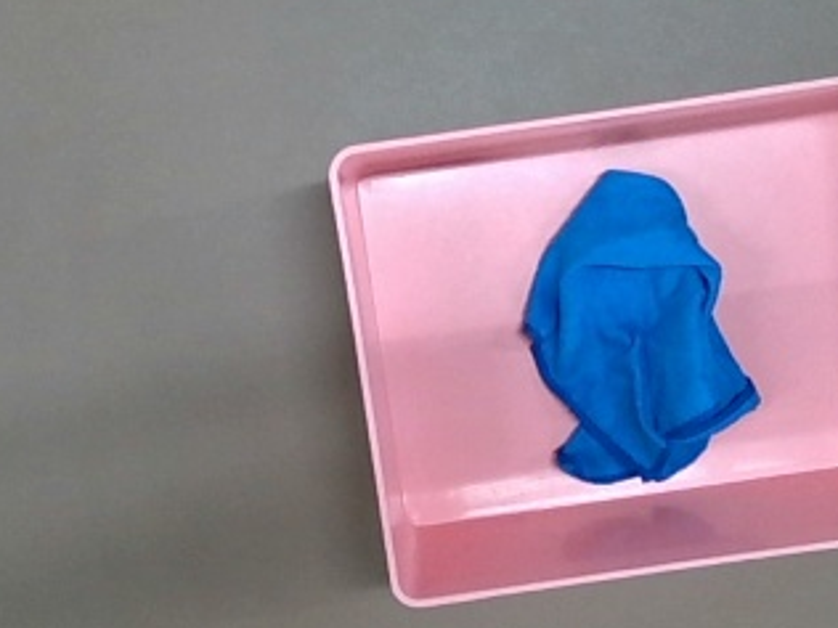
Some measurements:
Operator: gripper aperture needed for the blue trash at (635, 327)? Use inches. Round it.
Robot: 4
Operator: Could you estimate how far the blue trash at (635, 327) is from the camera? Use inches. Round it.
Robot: 23
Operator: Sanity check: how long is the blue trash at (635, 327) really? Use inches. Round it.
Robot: 7
